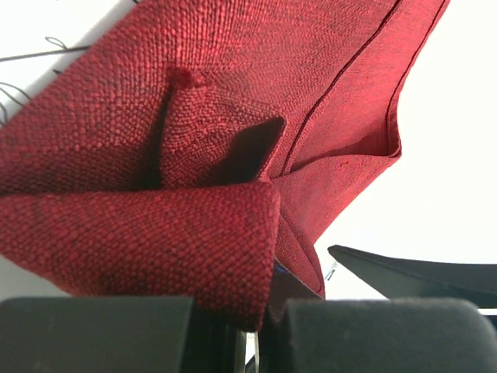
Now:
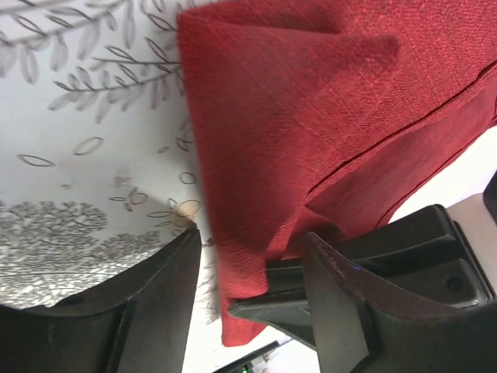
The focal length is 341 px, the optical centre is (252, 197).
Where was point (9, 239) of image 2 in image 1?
out of view
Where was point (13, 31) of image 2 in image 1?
out of view
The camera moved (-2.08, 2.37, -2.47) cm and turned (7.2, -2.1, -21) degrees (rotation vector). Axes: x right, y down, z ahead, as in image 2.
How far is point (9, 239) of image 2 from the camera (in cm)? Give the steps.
In image 1: out of view, so can't triangulate
Estimated depth: about 9.5 cm
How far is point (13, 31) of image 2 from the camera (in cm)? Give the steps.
In image 1: out of view, so can't triangulate
Estimated depth: about 6.1 cm
